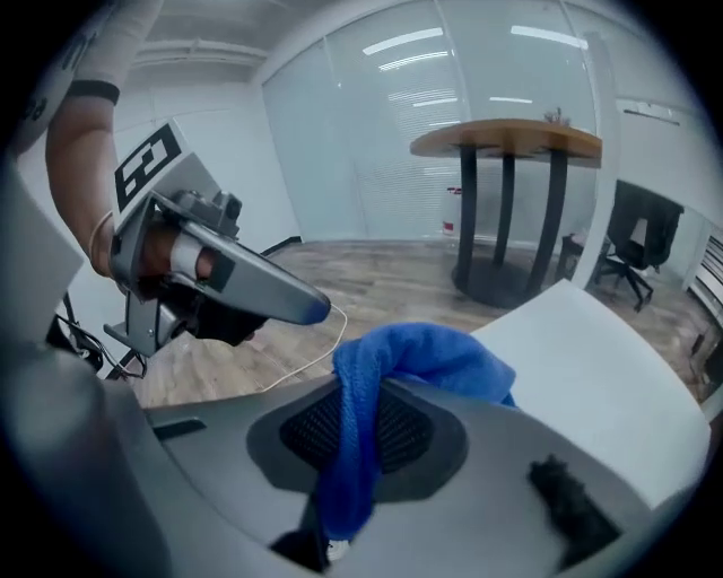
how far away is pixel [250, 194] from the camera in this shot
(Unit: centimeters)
173.6cm
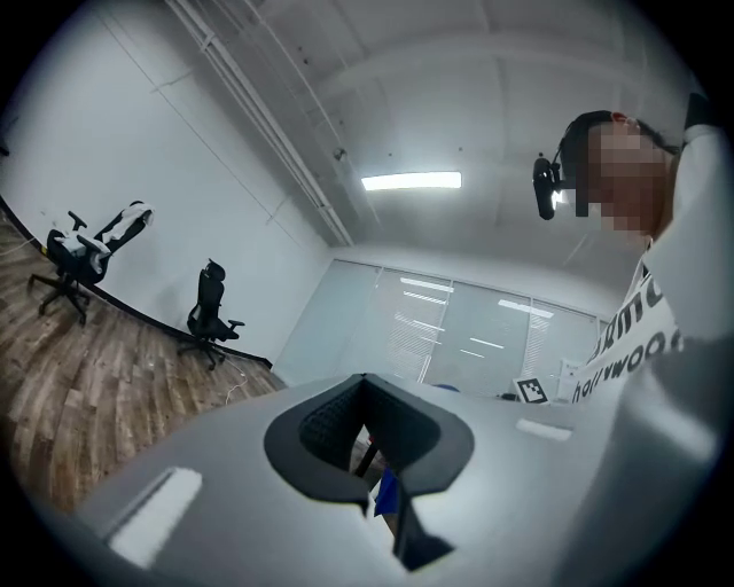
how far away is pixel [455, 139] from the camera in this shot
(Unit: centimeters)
167.6cm
